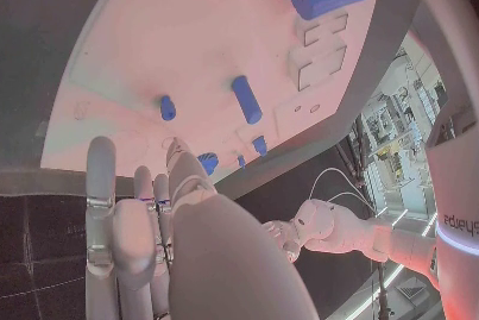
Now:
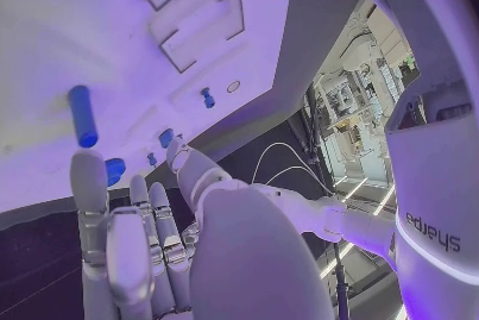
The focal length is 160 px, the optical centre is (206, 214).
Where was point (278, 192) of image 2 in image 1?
[332, 207]
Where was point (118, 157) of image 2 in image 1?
[213, 152]
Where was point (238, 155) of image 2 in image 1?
[291, 175]
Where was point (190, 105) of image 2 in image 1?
[284, 118]
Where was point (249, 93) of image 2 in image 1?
[320, 116]
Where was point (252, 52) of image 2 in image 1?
[333, 84]
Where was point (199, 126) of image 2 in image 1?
[278, 139]
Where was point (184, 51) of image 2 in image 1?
[307, 77]
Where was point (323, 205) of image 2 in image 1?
[373, 224]
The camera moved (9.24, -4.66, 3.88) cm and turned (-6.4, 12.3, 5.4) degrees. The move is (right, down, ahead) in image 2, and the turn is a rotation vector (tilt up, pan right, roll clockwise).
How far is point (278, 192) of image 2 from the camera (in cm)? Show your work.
In image 1: (332, 207)
Lens distortion: too large to triangulate
Depth ~ 40.0 cm
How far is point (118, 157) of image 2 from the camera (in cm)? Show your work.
In image 1: (213, 152)
Lens distortion: too large to triangulate
Depth ~ 23.9 cm
